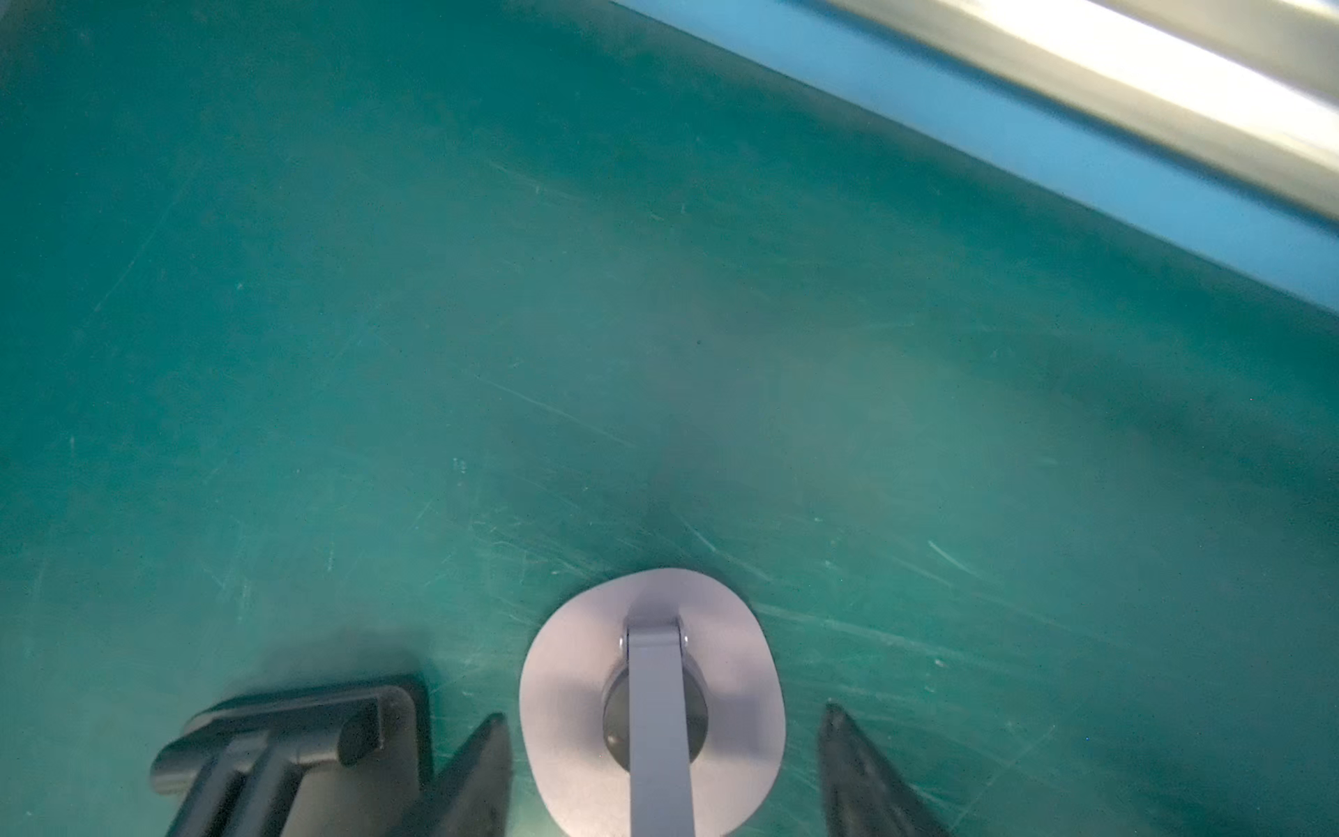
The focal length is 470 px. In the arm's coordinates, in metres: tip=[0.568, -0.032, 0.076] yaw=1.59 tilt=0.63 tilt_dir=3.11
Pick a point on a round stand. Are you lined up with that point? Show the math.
Round stand: pixel (634, 646)
Where the gripper would land if lowered vertically: (651, 701)
Gap right in the picture ≈ -0.004 m
Gap up in the picture ≈ 0.009 m
Picture right, in the arm's axes = (cos(yaw), sin(yaw)) = (cos(1.59), sin(1.59)) = (-0.019, 1.000)
Picture up, in the arm's axes = (-sin(yaw), cos(yaw)) = (-1.000, -0.019)
Move = gap right × picture right + gap up × picture up = -0.004 × (-0.019, 1.000) + 0.009 × (-1.000, -0.019) = (-0.009, -0.004) m
Target = tip + move = (0.568, -0.032) + (-0.009, -0.004) = (0.559, -0.036) m
Distance to move = √((-0.009)² + (-0.004)²) = 0.010 m
Lined up (within 0.02 m)? 0.010 < 0.02, so yes
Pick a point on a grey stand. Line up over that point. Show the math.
Grey stand: pixel (657, 716)
Where the gripper would land if lowered vertically: (651, 701)
Gap right in the picture ≈ 0.002 m
Gap up in the picture ≈ -0.003 m
Picture right, in the arm's axes = (cos(yaw), sin(yaw)) = (cos(1.59), sin(1.59)) = (-0.019, 1.000)
Picture up, in the arm's axes = (-sin(yaw), cos(yaw)) = (-1.000, -0.019)
Move = gap right × picture right + gap up × picture up = 0.002 × (-0.019, 1.000) + (-0.003) × (-1.000, -0.019) = (0.003, 0.002) m
Target = tip + move = (0.568, -0.032) + (0.003, 0.002) = (0.571, -0.030) m
Distance to move = √(0.003² + 0.002²) = 0.004 m
Lined up before the move (within 0.02 m)? 0.004 < 0.02, so yes
